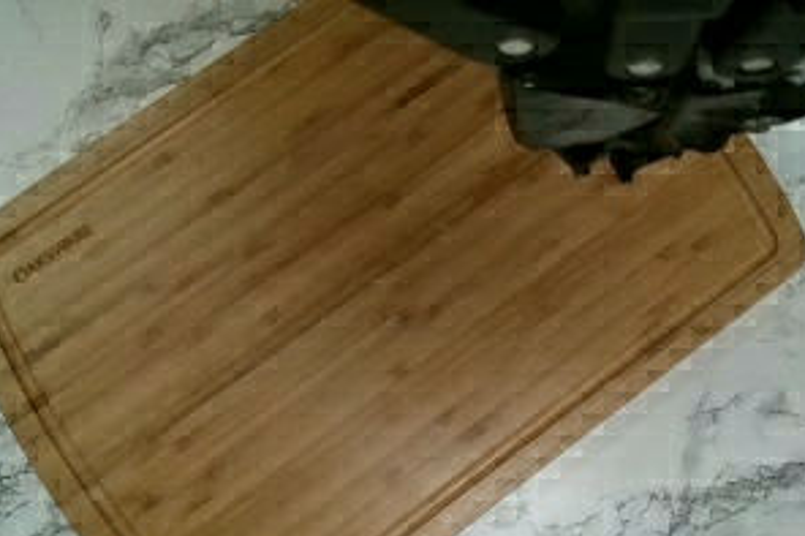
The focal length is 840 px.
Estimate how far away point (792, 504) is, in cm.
45.6
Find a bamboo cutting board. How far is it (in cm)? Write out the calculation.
Position in the image: (368, 338)
Edge pixels: (206, 71), (522, 480)
Apparent span = sqrt((522 - 206)**2 + (480 - 71)**2) = 517 px
Actual span ~ 29.2 cm
Distance = focal length * actual span / apparent span = 840 * 29.2 / 517 = 47.4 cm
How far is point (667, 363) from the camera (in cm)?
46.0
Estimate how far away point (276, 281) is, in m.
0.462
